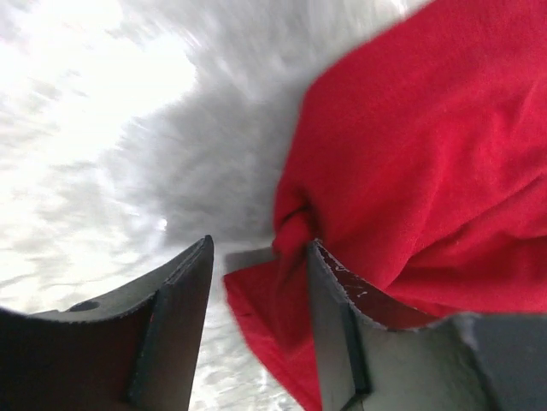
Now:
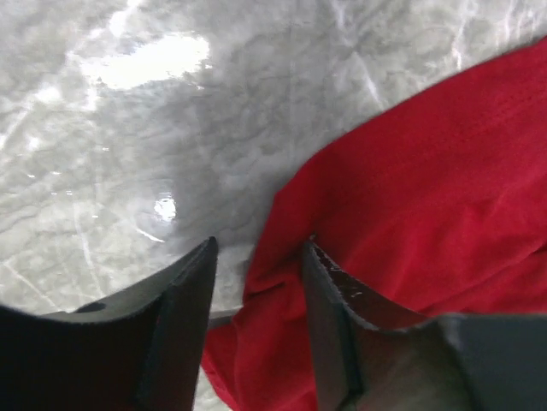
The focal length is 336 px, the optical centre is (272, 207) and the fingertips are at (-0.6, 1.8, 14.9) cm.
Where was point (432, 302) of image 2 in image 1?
[467, 219]
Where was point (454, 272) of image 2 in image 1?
[486, 184]
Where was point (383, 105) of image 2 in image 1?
[401, 8]
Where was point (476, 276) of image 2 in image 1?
[509, 186]
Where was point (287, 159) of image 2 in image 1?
[308, 68]
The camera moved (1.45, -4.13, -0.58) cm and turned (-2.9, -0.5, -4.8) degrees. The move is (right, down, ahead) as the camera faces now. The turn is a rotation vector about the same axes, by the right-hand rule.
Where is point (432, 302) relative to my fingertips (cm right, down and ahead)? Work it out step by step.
In image 1: (467, 219)
Lens distortion: small
Without the rotation = (467, 219) rotated by (2.9, 0.5, 4.8) degrees = (470, 218)
Disparity in y = 218 − 302 = -84 px
Pixels from centre = 218 − 207 = 11 px
Depth = (focal length × move down − pixels from centre × move ahead) / disparity = (336 × (-4.13) − 11 × (-0.58)) / (-84) = (-1387.68 − (-6.38)) / (-84) = -1381.3 / (-84) = 16.4 cm
Right of the camera = (x − centre x) × depth / focal length = (432 − 272) × 16.4 / 336 = 7.8 cm
Down from the camera = (y − centre y) × depth / focal length = (302 − 207) × 16.4 / 336 = 4.6 cm
From the fingertips = (right, down, depth) − fingertips = (7.8, 4.6, 16.4) − (-0.6, 1.8, 14.9) = (8.4, 2.8, 1.5) cm
Is that point where the fingertips would close? no
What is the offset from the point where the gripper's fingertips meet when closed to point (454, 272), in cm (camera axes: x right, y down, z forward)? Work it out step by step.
In image 1: (486, 184)
Lens distortion: small
Without the rotation = (486, 184) rotated by (2.9, 0.5, 4.8) degrees = (493, 185)
Disparity in y = 185 − 272 = -87 px
Pixels from centre = 185 − 207 = -22 px
Depth = (focal length × move down − pixels from centre × move ahead) / disparity = (336 × (-4.13) − (-22) × (-0.58)) / (-87) = (-1387.68 − 12.76) / (-87) = -1400.44 / (-87) = 16.1 cm
Right of the camera = (x − centre x) × depth / focal length = (454 − 272) × 16.1 / 336 = 8.7 cm
Down from the camera = (y − centre y) × depth / focal length = (272 − 207) × 16.1 / 336 = 3.1 cm
From the fingertips = (right, down, depth) − fingertips = (8.7, 3.1, 16.1) − (-0.6, 1.8, 14.9) = (9.3, 1.3, 1.2) cm
Is that point where the fingertips would close? no
